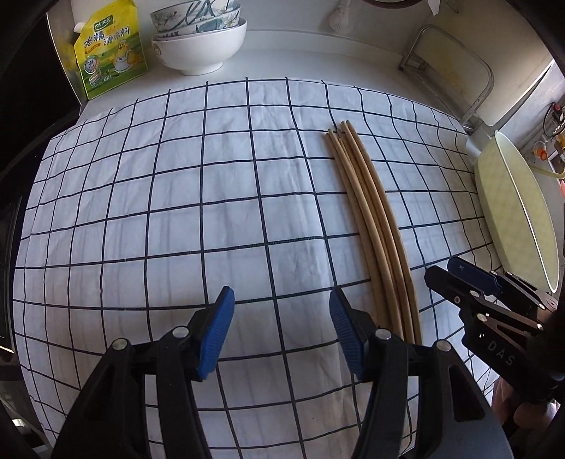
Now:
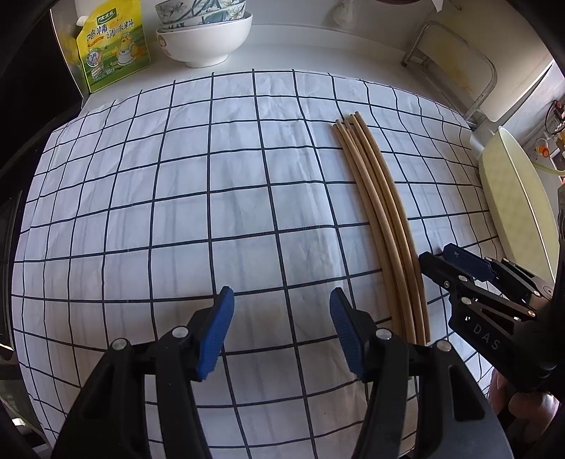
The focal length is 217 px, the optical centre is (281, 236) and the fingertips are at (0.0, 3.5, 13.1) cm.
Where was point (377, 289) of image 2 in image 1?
[366, 299]
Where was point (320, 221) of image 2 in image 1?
[309, 233]
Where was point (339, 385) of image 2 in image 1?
[327, 391]
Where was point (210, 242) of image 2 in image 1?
[203, 253]
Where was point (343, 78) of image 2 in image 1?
[337, 85]
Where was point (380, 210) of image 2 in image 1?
[369, 220]
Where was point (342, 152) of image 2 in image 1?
[334, 162]
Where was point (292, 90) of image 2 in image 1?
[285, 99]
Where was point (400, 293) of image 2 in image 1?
[389, 302]
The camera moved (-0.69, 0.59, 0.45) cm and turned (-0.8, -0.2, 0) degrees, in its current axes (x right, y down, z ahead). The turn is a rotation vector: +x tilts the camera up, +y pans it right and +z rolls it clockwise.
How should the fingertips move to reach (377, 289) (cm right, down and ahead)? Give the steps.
Match in image 1: (366, 299)
Lens distortion: too large to triangulate
Estimated depth ≈ 14.9 cm
Right of the camera ≈ 7.2 cm
Down from the camera ≈ 4.0 cm
From the fingertips = (right, down, depth) - fingertips = (7.2, 4.0, 14.9) - (0.0, 3.5, 13.1) = (7.2, 0.5, 1.8) cm
Between the fingers? no
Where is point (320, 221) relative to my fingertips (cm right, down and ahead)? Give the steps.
Match in image 1: (309, 233)
Lens distortion: small
With the camera's turn undone = (309, 233) rotated by (0.8, 0.2, 0) degrees = (310, 230)
Disparity in x = 310 - 320 = -10 px
Pixels from centre = 310 - 281 = 29 px
Depth = (focal length * move right - pixels from centre * move ahead) / disparity = (217 * (-0.69) - 29 * 0.45) / (-10) = (-149.73 - 13.05) / (-10) = -162.78 / (-10) = 16.3 cm
Right of the camera = (x - centre x) * depth / focal length = (320 - 281) * 16.3 / 217 = 2.9 cm
Down from the camera = (y - centre y) * depth / focal length = (221 - 236) * 16.3 / 217 = -1.1 cm
From the fingertips = (right, down, depth) - fingertips = (2.9, -1.1, 16.3) - (0.0, 3.5, 13.1) = (2.9, -4.6, 3.2) cm
Between the fingers? no
